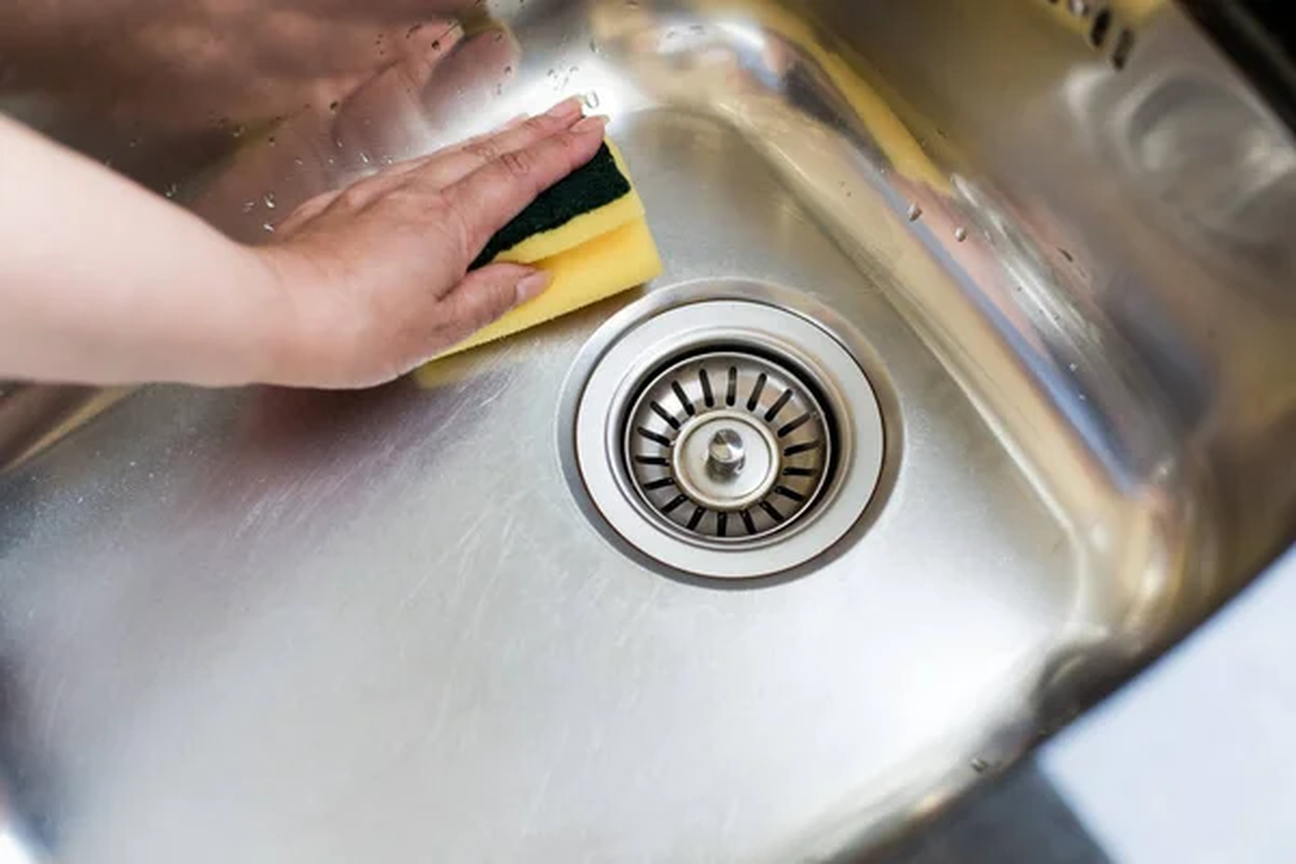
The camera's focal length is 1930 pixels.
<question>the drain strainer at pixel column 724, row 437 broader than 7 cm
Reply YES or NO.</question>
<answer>YES</answer>
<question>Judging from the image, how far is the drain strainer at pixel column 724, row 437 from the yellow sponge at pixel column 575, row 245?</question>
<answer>It comes to 8.6 cm.</answer>
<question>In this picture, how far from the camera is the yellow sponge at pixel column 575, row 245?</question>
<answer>Maybe 67.6 cm.</answer>
